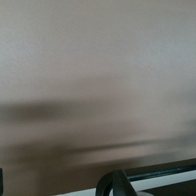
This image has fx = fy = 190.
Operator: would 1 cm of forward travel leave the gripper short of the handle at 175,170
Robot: yes
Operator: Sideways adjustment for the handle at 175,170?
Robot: right by 117 mm
